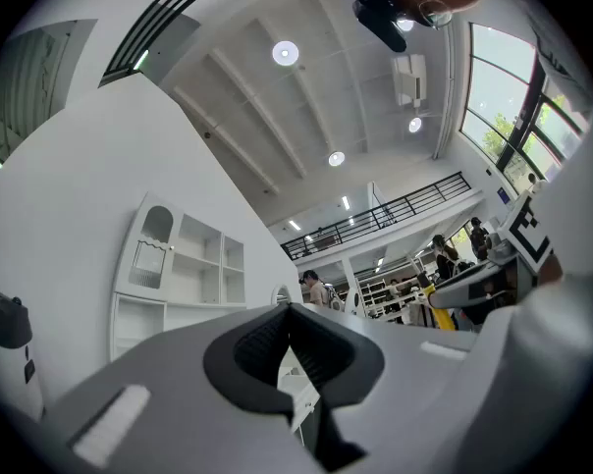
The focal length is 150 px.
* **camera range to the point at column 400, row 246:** 5.3 metres.
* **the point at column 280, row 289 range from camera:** 2.2 metres.
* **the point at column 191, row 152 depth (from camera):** 1.4 metres.
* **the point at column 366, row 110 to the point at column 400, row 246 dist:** 5.3 metres.
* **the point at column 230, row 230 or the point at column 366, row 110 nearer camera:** The point at column 230, row 230.
